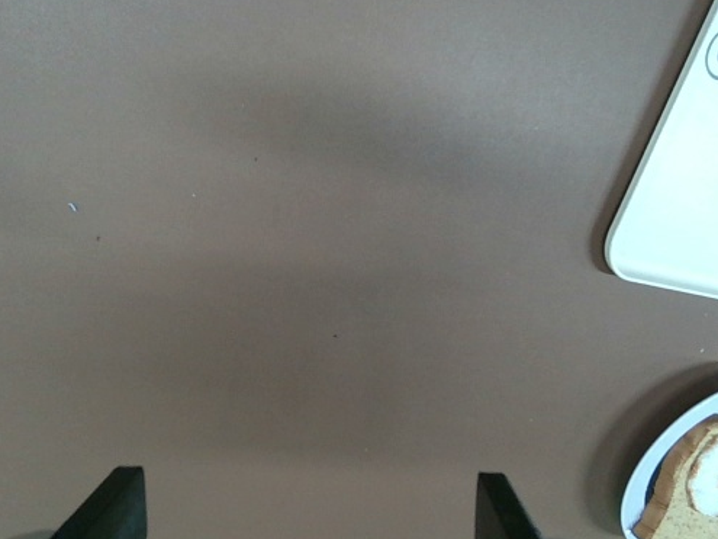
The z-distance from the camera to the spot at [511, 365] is 0.46 m.
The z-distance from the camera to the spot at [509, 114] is 0.38 m.
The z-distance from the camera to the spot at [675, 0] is 0.38 m.
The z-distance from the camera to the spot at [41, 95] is 0.30 m.
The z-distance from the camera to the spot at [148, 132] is 0.32 m.
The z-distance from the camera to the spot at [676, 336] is 0.50 m.
